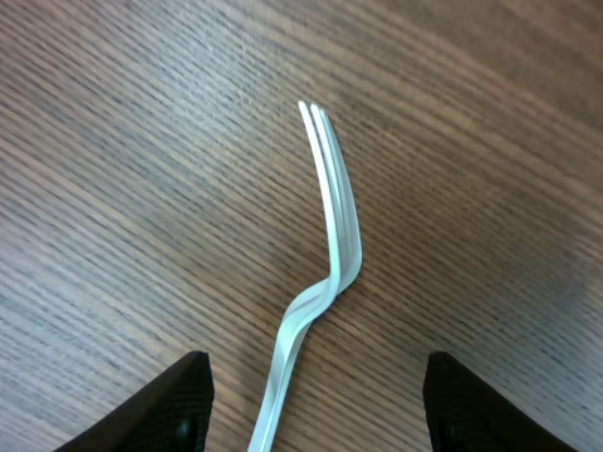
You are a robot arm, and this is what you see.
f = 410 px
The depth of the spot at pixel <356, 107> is 11.2 centimetres.
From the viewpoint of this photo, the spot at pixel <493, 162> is 11.2 centimetres away.
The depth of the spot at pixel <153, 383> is 7.6 centimetres.
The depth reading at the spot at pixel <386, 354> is 12.0 centimetres.
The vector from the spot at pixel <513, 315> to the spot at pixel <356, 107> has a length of 7.6 centimetres.
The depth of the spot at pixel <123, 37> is 11.4 centimetres.
